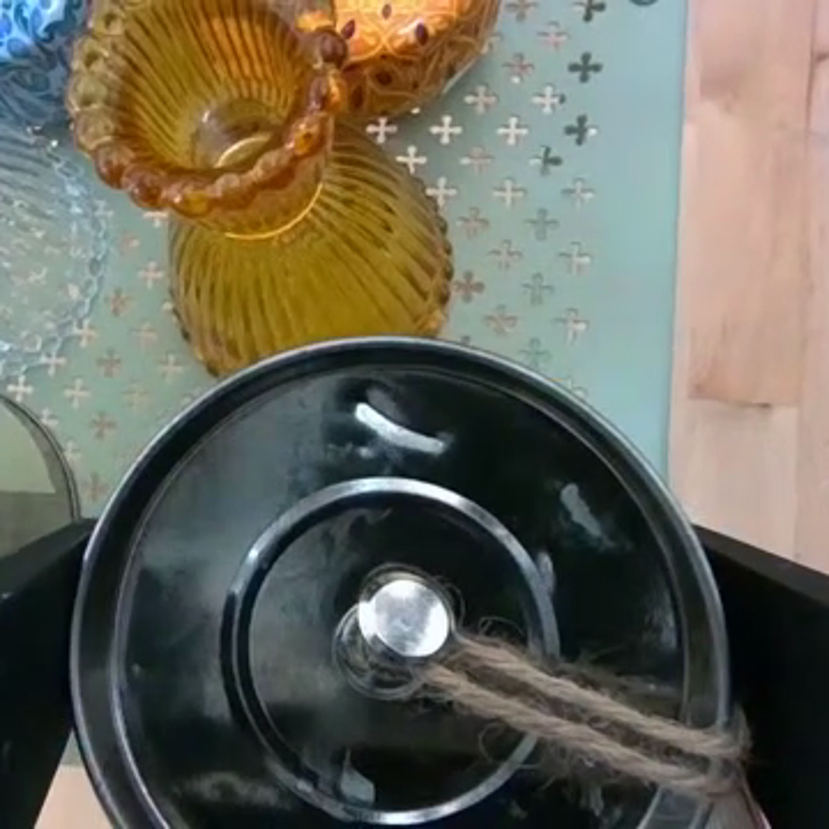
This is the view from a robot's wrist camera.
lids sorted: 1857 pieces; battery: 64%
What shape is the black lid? The black lid is round.
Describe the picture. A shiny black lidded pot with twine looped on its metal knob sits near colored glassware on a pale green mat with cross-shaped cutouts, over a light wooden surface.
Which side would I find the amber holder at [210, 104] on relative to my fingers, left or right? left
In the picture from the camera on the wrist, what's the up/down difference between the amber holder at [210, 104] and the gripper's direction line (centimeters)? 6.2 cm up
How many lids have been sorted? 1857 pieces have been sorted.
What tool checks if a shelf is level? A spirit level
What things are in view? There is a black pot with a lid, some twine, amber, blue and clear glassware, and a pale green mat on a wooden surface.
